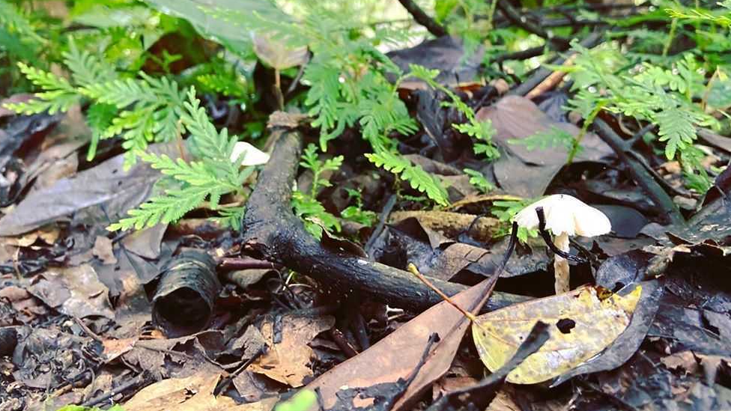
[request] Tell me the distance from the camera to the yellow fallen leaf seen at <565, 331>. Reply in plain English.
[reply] From the viewpoint of this photo, the yellow fallen leaf seen at <565, 331> is 9.5 inches away.
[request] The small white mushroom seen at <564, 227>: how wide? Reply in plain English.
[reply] The width across the small white mushroom seen at <564, 227> works out to 1.4 inches.
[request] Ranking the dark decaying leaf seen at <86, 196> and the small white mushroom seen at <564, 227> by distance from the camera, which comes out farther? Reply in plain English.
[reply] Between the dark decaying leaf seen at <86, 196> and the small white mushroom seen at <564, 227>, the one lying at greater depth is the dark decaying leaf.
